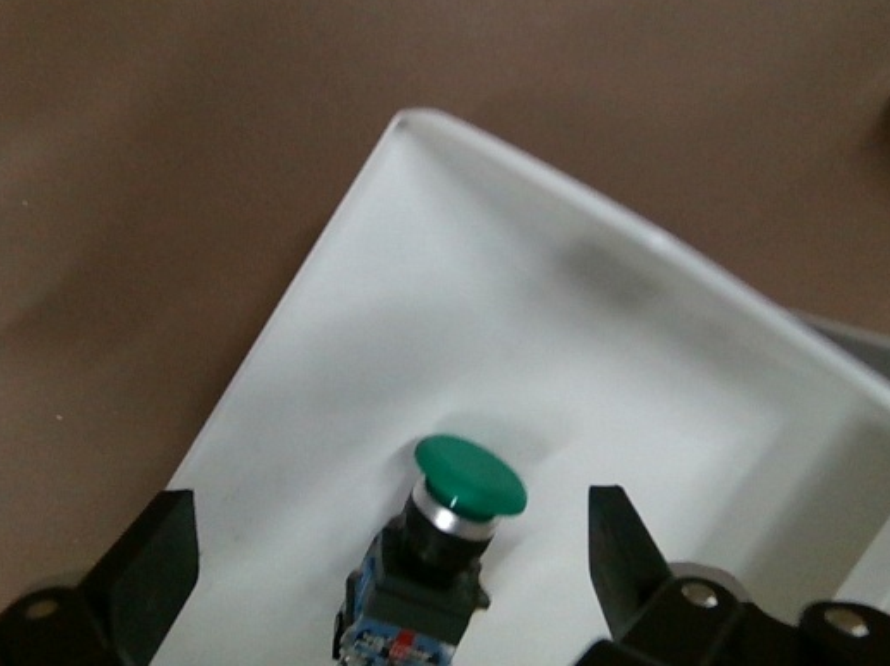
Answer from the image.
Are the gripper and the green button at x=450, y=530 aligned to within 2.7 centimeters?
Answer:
No.
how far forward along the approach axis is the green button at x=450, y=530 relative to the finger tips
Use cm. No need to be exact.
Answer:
9
